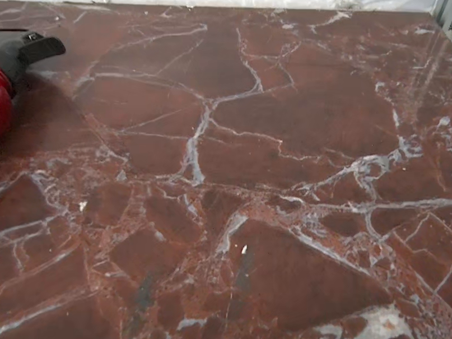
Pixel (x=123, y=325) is 0.000 m above the table.
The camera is 0.195 m above the table.
